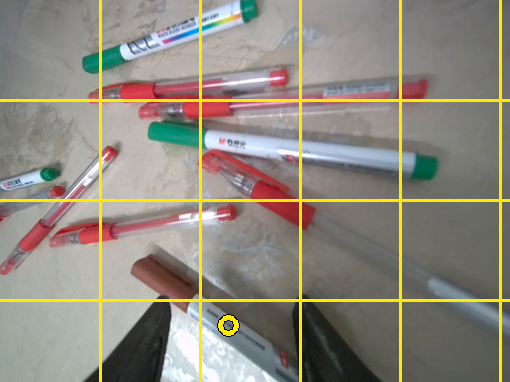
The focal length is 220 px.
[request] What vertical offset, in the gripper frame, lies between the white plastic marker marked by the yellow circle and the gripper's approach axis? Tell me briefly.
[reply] Just 1.5 centimetres down.
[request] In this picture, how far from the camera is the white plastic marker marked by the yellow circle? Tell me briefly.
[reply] It's roughly 10.4 centimetres from the lens.
